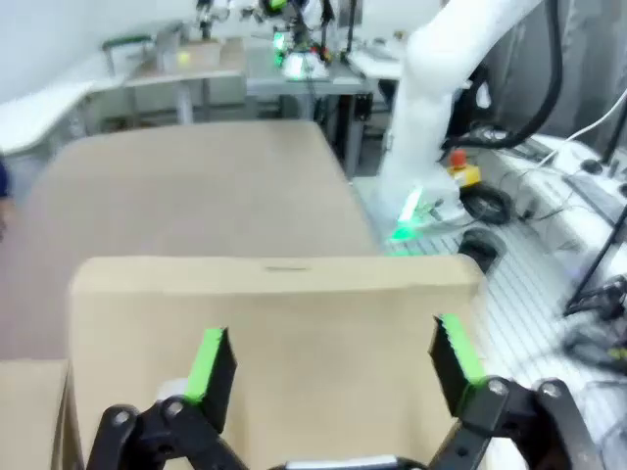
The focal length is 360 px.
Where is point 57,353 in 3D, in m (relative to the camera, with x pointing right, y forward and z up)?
(-0.276, 0.299, -0.123)

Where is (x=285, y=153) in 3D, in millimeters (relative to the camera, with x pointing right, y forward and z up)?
(-52, 652, 163)

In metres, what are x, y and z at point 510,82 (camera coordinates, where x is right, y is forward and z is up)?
(1.781, 2.641, 1.421)

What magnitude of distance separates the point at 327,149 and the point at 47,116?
2.912 ft

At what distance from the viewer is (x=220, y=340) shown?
0.122 meters

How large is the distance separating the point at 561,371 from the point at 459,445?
602 mm

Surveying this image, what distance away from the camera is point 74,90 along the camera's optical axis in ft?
3.347

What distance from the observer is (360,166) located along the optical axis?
2292 millimetres

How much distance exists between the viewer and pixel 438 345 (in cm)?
12.9

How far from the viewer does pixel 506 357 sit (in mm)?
508

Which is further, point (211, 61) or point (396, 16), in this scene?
point (396, 16)

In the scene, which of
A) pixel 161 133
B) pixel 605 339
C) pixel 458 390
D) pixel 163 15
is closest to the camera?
pixel 458 390

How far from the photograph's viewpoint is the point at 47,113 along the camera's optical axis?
85.1cm

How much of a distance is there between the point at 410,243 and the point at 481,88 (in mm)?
1755

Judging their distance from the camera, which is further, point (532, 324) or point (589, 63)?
point (589, 63)

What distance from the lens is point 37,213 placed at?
1.542 feet

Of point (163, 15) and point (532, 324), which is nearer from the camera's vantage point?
point (532, 324)

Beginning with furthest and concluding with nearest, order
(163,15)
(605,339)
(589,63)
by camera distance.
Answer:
(163,15) → (589,63) → (605,339)

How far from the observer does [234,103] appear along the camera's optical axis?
296.4 cm

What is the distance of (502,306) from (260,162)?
52.0 cm

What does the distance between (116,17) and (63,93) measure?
214.0cm

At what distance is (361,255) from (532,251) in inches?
20.20

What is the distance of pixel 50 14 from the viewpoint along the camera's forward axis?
1799 mm
